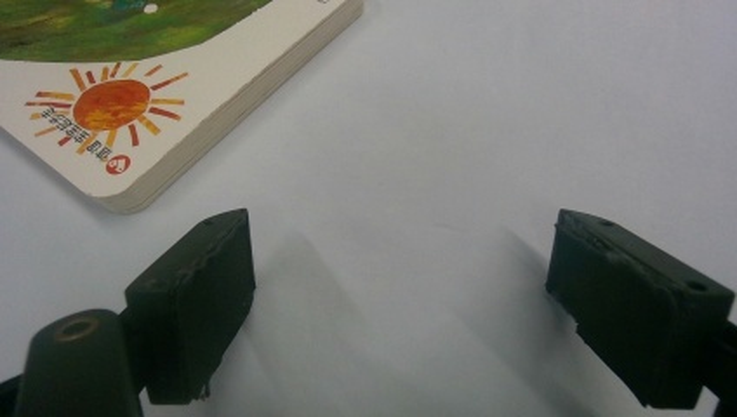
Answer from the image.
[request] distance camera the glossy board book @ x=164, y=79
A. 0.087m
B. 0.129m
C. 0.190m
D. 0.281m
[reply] B
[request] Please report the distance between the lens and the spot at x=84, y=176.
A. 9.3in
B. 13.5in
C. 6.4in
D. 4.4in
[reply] D
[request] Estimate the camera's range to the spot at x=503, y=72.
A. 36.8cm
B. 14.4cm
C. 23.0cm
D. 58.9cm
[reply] B
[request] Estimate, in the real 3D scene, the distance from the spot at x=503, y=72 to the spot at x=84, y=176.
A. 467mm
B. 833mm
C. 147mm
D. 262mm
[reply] C
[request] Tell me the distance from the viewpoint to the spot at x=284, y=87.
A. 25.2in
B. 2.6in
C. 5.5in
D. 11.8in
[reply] C
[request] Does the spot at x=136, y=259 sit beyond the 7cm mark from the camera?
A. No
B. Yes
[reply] B
